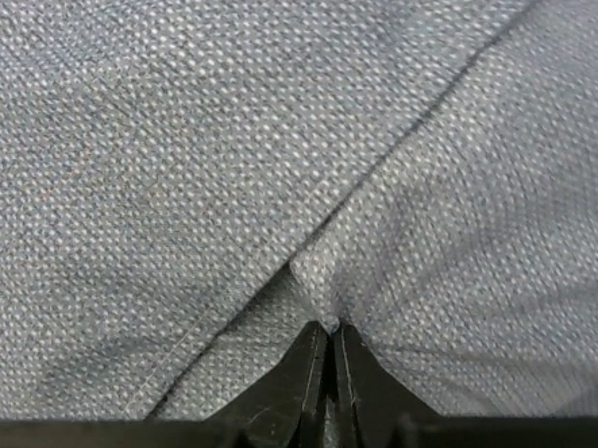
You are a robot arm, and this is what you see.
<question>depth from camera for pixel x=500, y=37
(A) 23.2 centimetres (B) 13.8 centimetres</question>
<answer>B</answer>
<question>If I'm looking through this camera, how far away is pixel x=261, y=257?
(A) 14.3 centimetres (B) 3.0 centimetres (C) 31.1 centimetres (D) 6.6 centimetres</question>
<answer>A</answer>
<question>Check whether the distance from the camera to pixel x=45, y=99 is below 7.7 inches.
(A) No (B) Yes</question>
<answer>B</answer>
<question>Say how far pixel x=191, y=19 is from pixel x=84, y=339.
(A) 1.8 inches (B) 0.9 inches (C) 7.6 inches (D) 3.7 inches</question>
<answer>D</answer>
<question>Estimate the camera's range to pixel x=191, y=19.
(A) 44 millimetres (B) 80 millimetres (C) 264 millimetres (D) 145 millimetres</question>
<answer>D</answer>
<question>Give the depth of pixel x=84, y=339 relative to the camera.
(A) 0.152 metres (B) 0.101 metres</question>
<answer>A</answer>
